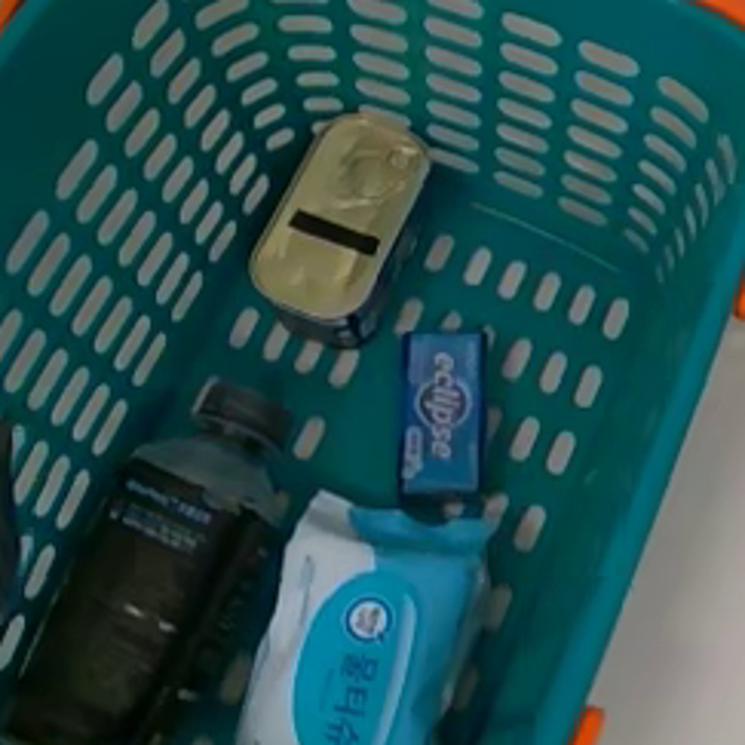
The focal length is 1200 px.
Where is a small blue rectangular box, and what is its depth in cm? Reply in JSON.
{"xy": [439, 412], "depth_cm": 53.2}
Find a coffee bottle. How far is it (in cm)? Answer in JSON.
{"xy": [142, 611], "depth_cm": 45.7}
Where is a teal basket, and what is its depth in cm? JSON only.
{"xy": [633, 519], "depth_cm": 33.7}
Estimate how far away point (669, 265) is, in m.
0.520
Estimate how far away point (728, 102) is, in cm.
43.7
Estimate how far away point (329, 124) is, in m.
0.560
